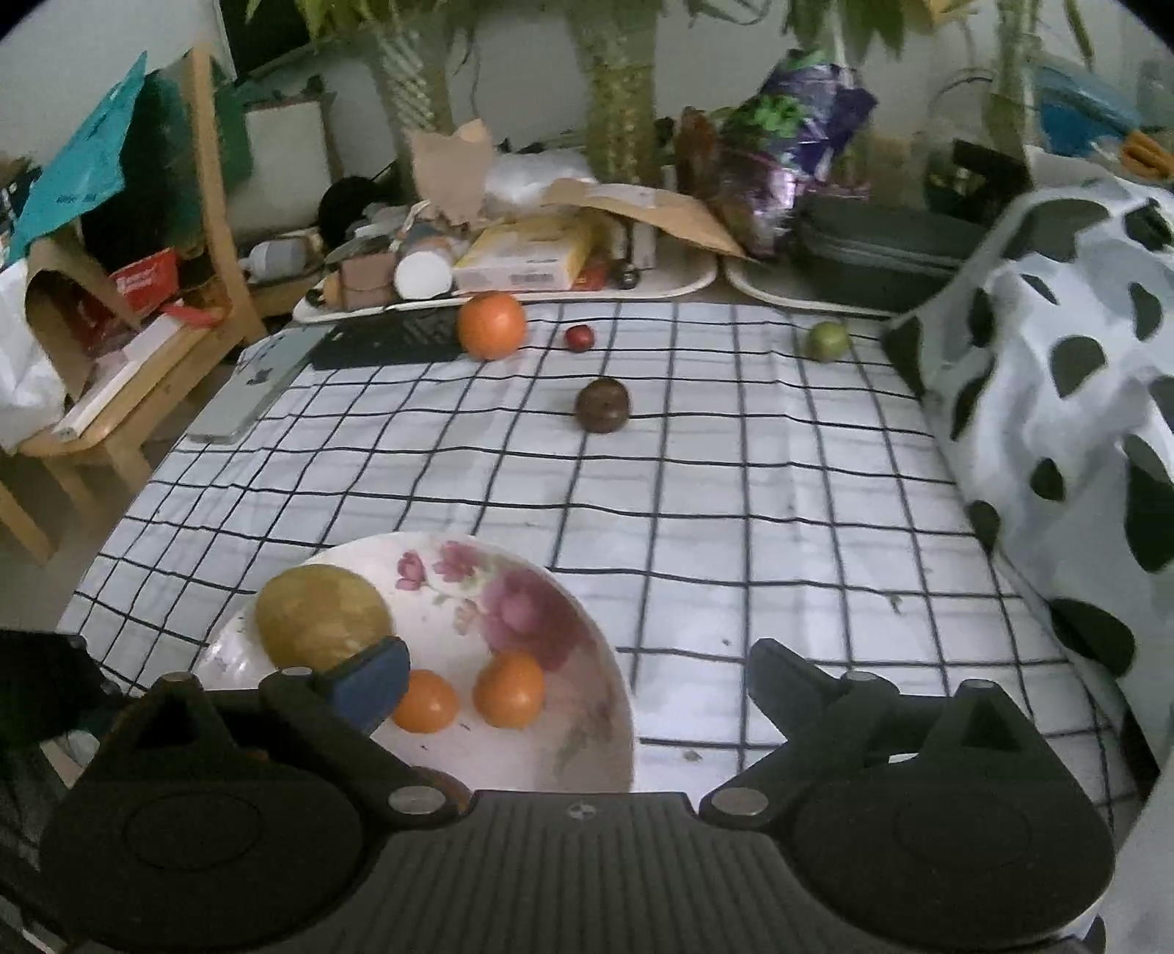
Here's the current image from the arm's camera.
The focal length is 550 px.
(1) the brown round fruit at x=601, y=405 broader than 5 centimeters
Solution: No.
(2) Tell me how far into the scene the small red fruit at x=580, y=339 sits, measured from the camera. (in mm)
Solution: The small red fruit at x=580, y=339 sits about 380 millimeters away.
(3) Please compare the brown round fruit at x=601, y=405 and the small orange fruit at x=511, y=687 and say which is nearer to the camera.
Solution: The small orange fruit is nearer.
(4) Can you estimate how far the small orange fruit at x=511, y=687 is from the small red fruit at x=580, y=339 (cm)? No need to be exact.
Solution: Straight line: 27 centimeters.
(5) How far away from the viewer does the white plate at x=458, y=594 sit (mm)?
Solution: It's about 241 millimeters away.
